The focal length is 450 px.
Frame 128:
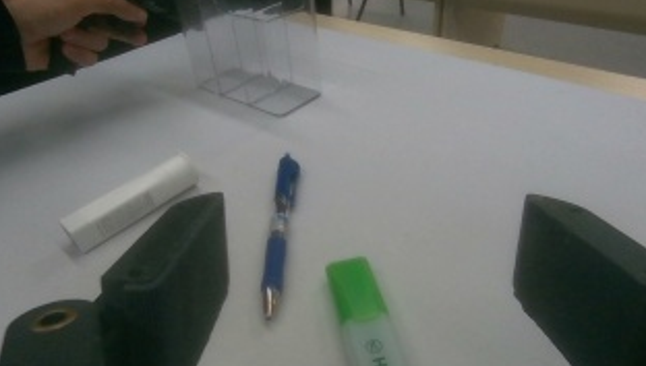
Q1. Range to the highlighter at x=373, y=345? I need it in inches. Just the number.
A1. 7.8

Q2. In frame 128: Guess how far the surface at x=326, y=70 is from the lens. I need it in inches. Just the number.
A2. 18.8

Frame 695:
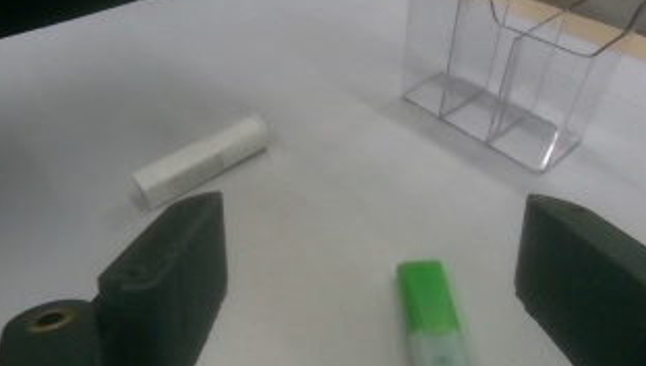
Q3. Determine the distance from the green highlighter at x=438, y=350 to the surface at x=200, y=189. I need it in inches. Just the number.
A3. 7.0

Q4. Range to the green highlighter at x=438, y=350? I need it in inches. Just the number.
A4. 7.7

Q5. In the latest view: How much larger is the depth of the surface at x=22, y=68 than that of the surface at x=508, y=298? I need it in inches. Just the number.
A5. 7.0

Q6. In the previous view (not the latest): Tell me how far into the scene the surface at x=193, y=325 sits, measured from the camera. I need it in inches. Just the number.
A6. 3.1

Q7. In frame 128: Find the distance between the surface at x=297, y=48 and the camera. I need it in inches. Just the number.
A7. 15.9

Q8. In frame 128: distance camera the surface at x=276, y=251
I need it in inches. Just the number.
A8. 10.0

